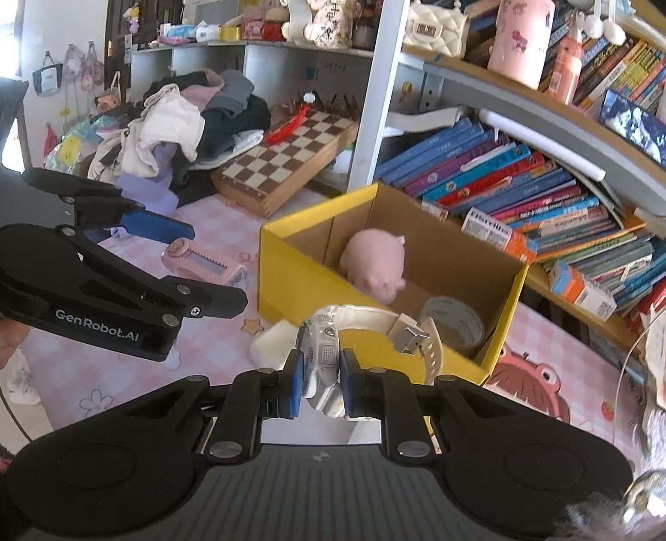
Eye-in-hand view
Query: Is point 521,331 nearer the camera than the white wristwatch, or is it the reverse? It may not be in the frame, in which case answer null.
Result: The white wristwatch
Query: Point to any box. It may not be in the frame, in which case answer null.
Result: 296,269
